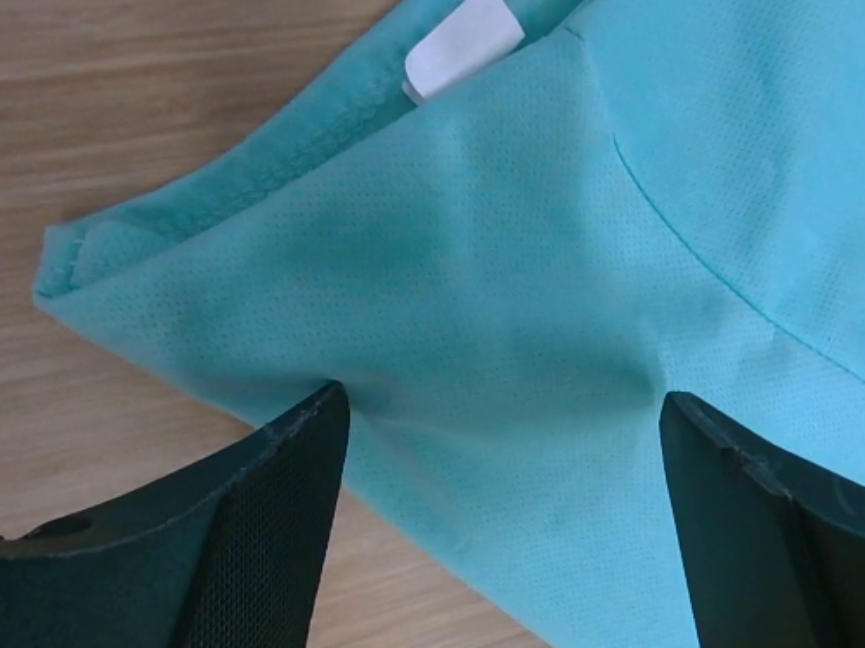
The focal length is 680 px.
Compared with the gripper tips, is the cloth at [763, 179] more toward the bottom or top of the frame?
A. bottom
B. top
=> B
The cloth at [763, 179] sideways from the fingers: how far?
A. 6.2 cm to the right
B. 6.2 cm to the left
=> A
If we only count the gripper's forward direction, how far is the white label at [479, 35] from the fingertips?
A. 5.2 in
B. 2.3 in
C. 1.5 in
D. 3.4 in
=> B
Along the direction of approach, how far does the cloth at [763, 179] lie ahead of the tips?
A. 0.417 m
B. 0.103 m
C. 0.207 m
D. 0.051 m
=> D
